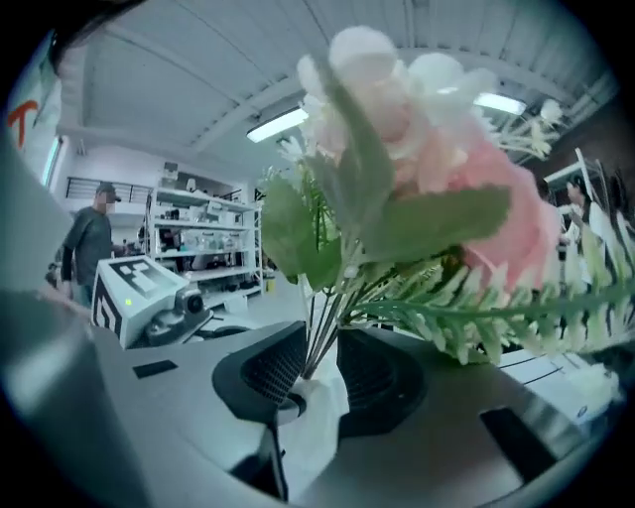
the point at (284, 165) depth (from camera) - 10 ft
the point at (211, 262) depth (from camera) - 10 ft
the point at (241, 220) depth (from camera) - 11 ft
the point at (194, 141) depth (from camera) - 6 ft
the point at (246, 218) depth (from camera) - 11 ft
the point at (224, 246) depth (from camera) - 7 ft
